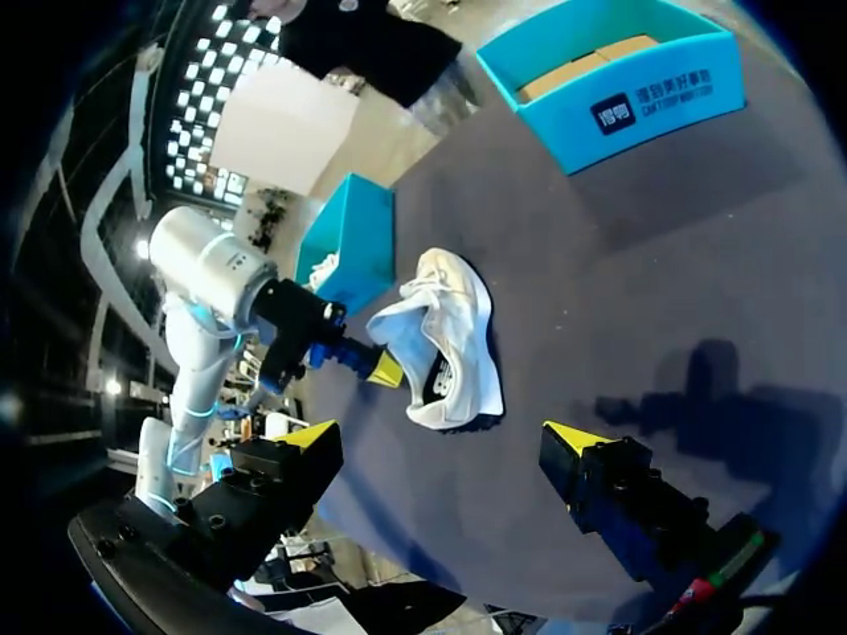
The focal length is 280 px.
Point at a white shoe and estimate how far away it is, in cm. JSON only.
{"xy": [433, 331], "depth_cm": 33.5}
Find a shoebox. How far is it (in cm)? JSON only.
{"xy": [351, 228], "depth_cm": 55.9}
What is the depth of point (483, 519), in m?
0.340
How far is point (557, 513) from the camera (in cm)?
26.8
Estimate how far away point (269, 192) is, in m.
5.662
